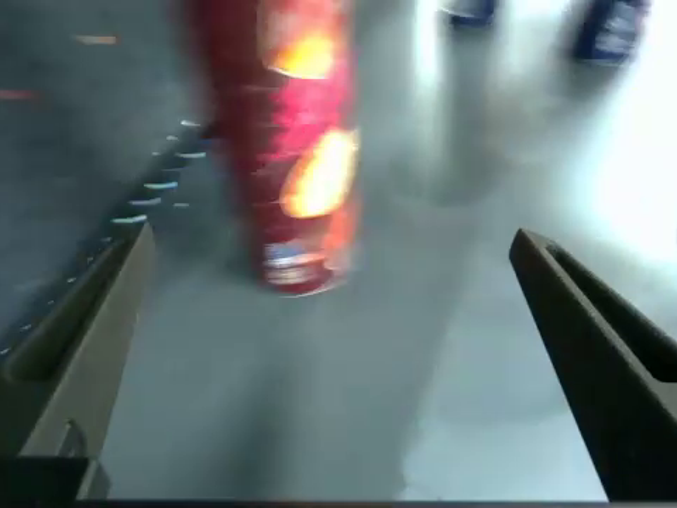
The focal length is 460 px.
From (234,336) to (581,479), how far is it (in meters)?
0.18

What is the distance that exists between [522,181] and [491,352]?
0.15 metres

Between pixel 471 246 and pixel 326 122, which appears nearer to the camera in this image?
pixel 326 122

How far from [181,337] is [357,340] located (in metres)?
0.10

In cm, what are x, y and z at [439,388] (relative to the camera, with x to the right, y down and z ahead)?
(5.1, 6.9, 24.0)

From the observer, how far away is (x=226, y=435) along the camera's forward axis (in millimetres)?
225

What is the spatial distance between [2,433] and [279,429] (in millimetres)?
177

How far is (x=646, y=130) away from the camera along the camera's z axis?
373 millimetres

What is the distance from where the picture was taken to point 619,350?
87 millimetres

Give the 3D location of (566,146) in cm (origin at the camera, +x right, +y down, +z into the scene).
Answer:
(17.5, -8.3, 37.0)

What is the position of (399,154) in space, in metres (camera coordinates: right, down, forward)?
(0.049, -0.080, 0.378)

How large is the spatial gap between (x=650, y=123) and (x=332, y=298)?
0.968 ft

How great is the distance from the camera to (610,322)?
0.10m

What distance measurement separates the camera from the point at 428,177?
14.02 inches

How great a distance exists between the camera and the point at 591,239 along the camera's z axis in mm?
302

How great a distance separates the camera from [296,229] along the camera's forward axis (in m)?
0.24

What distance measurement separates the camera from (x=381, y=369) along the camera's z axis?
24.9cm

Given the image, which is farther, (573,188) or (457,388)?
(573,188)

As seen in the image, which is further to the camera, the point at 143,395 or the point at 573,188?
the point at 573,188

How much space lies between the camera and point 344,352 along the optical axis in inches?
10.12

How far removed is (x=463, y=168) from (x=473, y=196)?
0.107 feet
